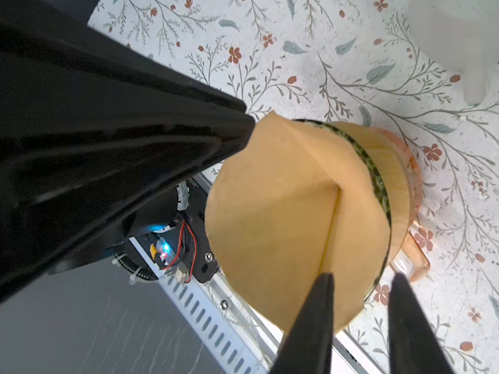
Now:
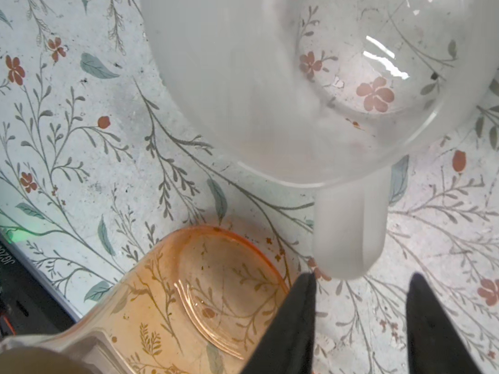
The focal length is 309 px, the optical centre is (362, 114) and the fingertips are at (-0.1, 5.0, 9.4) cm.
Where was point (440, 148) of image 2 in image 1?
out of view
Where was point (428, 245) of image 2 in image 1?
out of view
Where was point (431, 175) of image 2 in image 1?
out of view
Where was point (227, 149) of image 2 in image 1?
[376, 85]
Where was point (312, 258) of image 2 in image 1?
[426, 147]
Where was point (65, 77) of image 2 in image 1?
[270, 55]
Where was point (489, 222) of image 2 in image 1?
out of view
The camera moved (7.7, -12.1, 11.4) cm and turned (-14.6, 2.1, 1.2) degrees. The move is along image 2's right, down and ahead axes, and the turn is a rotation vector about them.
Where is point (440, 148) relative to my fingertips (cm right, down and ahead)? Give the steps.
Same point in image 1: out of view, so can't triangulate
Depth ≈ 14.3 cm
Right of the camera = (x - centre x) * depth / focal length = (440 - 362) * 14.3 / 309 = 3.6 cm
Down from the camera = (y - centre y) * depth / focal length = (148 - 114) * 14.3 / 309 = 1.6 cm
From the fingertips = (right, down, depth) - fingertips = (3.6, 1.6, 14.3) - (-0.1, 5.0, 9.4) = (3.7, -3.4, 4.9) cm
Would closing now pinch that exact spot? no
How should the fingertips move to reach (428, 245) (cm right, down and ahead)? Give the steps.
Same point in image 1: out of view, so can't triangulate
Depth ≈ 15.2 cm
Right of the camera ≈ 3.2 cm
Down from the camera ≈ 6.1 cm
From the fingertips = (right, down, depth) - fingertips = (3.2, 6.1, 15.2) - (-0.1, 5.0, 9.4) = (3.3, 1.1, 5.8) cm
Would closing now pinch that exact spot? no
